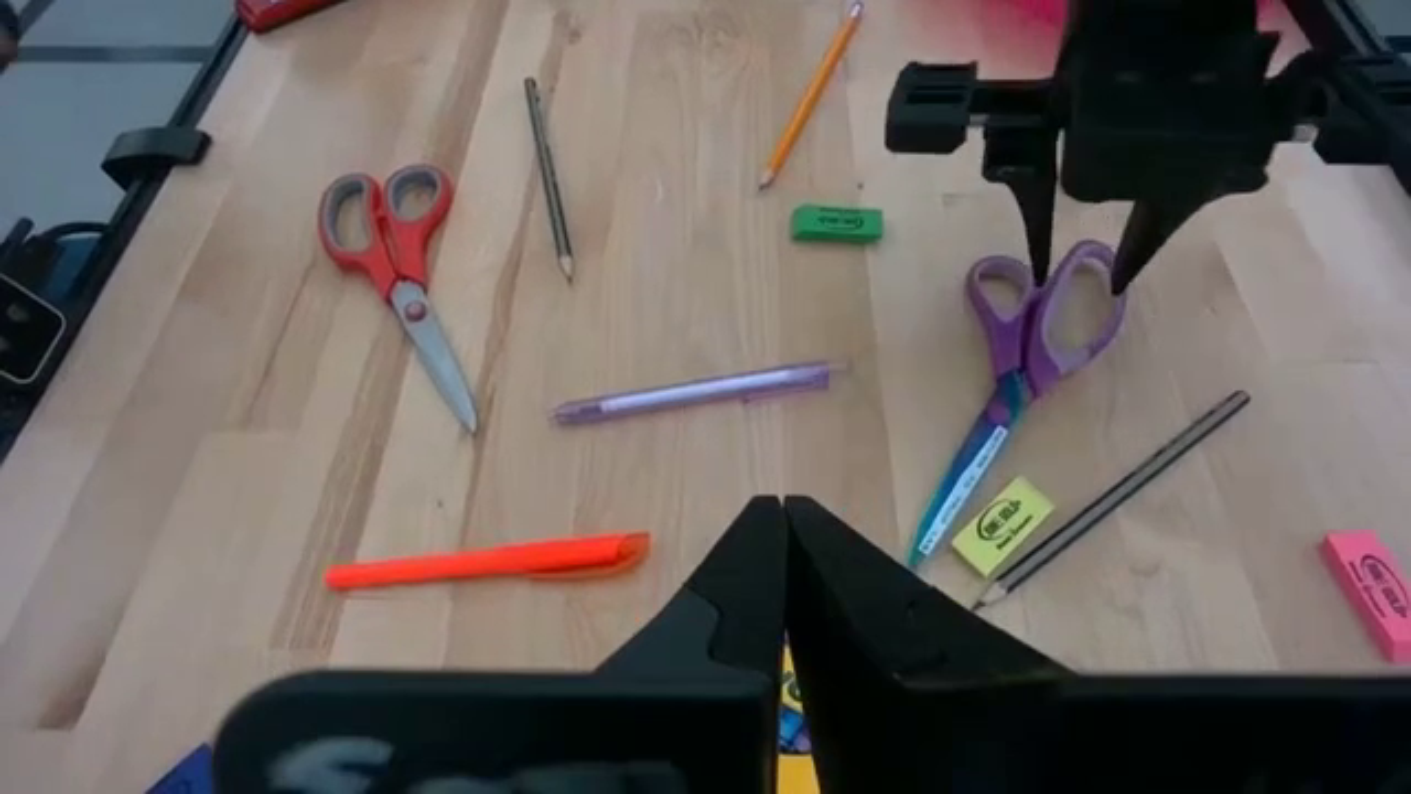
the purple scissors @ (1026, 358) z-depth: 13.3 inches
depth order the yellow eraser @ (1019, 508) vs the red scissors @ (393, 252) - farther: The red scissors
